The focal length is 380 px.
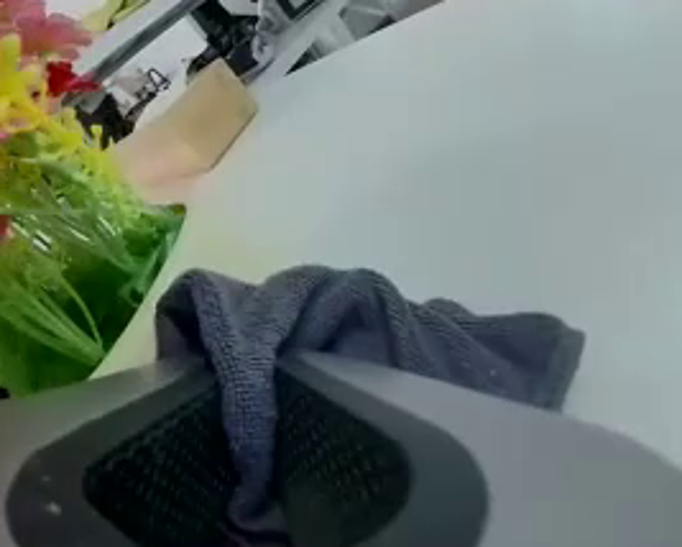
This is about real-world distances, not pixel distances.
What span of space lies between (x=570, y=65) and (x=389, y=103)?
132 millimetres

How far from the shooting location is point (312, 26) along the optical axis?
1.253 m

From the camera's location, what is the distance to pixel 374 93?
30.0 cm

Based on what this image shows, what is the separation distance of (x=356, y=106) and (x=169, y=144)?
0.697 feet

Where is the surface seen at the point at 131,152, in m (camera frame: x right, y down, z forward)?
(-0.268, -0.147, 0.429)

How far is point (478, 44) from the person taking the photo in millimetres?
254

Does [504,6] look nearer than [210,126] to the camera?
Yes

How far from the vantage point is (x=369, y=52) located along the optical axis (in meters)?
0.358

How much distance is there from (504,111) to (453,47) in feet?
0.370

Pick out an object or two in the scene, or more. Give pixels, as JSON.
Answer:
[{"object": "dark grey cloth", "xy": [307, 323]}]

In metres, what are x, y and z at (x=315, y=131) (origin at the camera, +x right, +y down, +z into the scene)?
(-0.019, -0.120, 0.315)

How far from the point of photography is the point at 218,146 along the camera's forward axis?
39.1 cm

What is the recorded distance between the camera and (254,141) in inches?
14.84

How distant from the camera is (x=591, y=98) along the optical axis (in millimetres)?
171

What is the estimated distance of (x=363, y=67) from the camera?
1.128ft

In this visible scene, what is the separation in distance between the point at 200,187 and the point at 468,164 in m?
0.281
